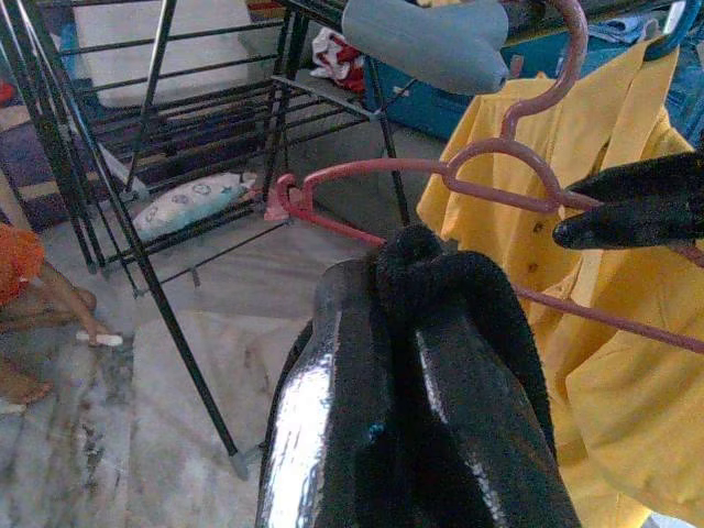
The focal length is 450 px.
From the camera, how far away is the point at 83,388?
3.308ft

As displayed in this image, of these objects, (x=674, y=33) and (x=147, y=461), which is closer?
(x=674, y=33)

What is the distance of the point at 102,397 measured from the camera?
3.252 feet

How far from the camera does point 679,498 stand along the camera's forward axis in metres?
0.399

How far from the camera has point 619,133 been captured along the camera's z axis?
1.202ft

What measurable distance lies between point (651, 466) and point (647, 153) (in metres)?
0.290

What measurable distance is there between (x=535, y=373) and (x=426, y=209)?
656 millimetres

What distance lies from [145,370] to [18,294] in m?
0.358

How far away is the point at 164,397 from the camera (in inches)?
38.98

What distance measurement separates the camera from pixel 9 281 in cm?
100.2

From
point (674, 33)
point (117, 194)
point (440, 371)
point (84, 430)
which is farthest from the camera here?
point (84, 430)

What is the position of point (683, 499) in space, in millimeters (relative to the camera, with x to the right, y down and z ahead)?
(294, 209, 395)

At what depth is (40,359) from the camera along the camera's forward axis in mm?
1067

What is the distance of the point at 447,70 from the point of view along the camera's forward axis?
0.568ft

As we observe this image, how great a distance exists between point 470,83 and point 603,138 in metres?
0.272

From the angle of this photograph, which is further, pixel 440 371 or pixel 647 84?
pixel 647 84

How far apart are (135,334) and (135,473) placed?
1.219 feet

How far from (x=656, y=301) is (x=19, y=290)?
1248 mm

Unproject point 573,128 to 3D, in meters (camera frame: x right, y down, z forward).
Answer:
(0.205, -0.129, 0.413)

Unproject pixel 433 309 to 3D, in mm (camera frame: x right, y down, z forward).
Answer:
(13, 7, 72)

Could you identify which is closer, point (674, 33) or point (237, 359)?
point (674, 33)

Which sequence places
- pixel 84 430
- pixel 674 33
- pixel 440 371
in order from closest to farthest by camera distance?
pixel 440 371, pixel 674 33, pixel 84 430

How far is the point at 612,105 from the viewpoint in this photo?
37.7 centimetres
